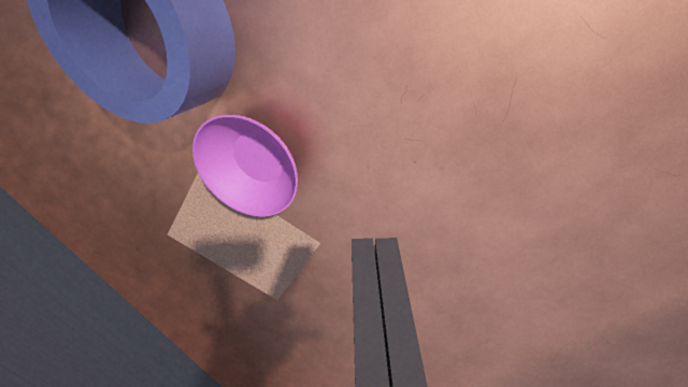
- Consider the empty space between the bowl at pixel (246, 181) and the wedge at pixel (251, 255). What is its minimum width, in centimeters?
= 2.0
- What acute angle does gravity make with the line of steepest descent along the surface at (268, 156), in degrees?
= 90
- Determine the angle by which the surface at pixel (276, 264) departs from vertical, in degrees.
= 75
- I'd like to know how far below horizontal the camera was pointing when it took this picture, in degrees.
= 55
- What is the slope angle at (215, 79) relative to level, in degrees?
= 90
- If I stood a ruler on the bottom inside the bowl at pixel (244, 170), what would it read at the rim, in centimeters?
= 2.3
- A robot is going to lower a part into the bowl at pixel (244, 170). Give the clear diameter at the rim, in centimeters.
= 8.6
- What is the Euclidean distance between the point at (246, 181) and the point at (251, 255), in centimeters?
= 8.8
